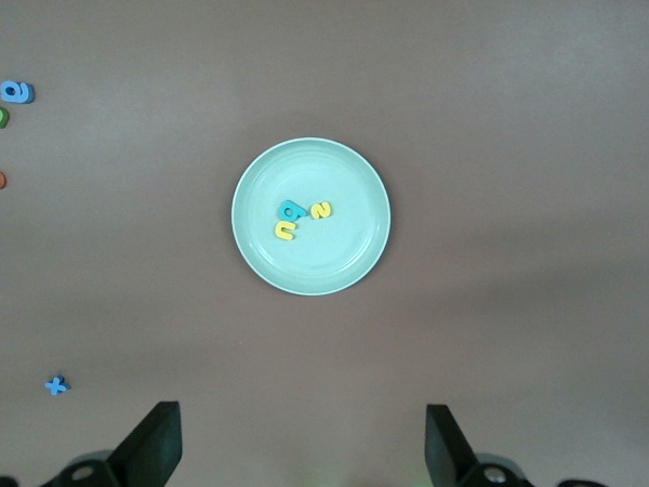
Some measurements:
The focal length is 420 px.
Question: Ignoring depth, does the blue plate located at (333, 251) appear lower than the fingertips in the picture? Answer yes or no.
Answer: No

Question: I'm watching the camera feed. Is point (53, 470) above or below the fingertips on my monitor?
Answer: Below

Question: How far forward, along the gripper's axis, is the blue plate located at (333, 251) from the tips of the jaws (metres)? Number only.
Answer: 0.396

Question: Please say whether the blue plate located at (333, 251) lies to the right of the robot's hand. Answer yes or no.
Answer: Yes

